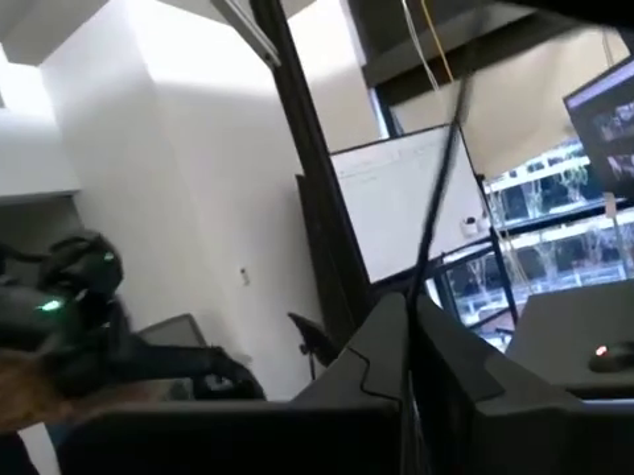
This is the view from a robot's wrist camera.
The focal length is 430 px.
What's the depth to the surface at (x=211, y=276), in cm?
271.0 cm

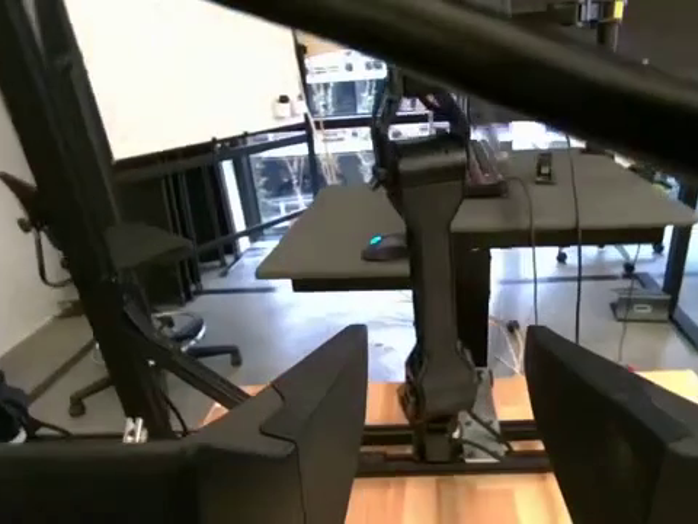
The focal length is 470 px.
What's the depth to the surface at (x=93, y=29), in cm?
218.0 cm

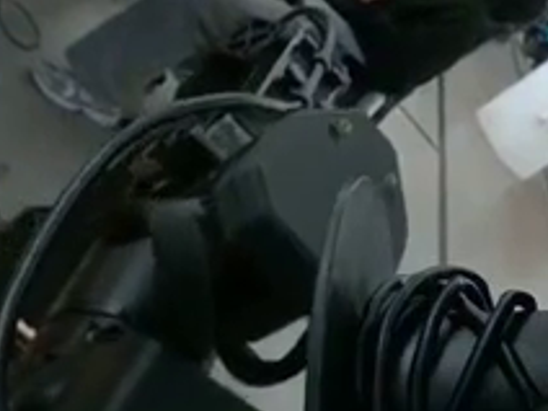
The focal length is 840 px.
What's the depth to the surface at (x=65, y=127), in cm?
254.5 cm

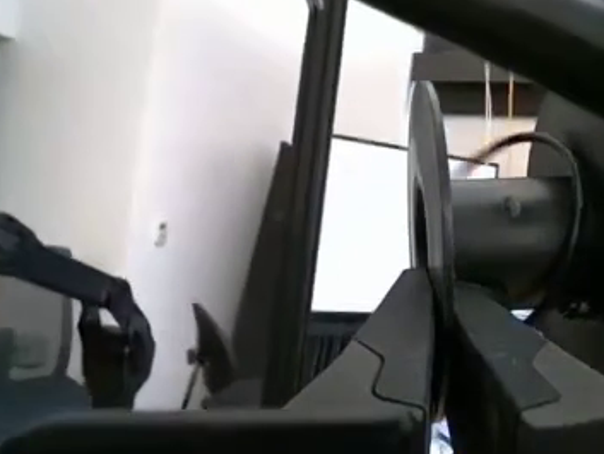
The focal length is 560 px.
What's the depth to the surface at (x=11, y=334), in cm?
247.5 cm

